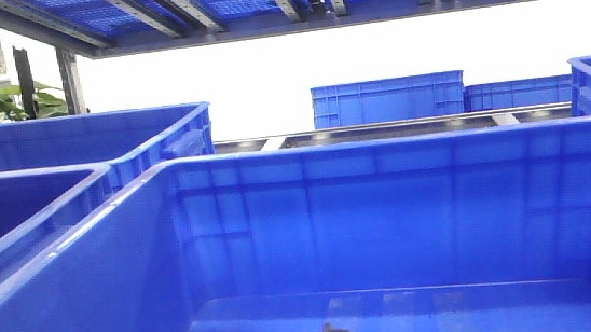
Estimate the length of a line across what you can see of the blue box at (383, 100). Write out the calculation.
True span ≈ 41.6 cm
Opposite edges: (314, 108), (463, 91)
Apparent span = sqrt((463 - 314)^2 + (108 - 91)^2) = 150 px
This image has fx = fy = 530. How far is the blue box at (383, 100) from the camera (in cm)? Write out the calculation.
Depth = focal length * true span / apparent span = 530 * 41.6 / 150 = 147.0 cm
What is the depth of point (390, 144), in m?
0.487
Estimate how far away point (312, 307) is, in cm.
53.9
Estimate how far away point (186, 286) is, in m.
0.538
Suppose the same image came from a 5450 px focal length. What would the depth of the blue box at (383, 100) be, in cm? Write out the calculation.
Depth = focal length * true span / apparent span = 5450 * 41.6 / 150 = 1511.5 cm
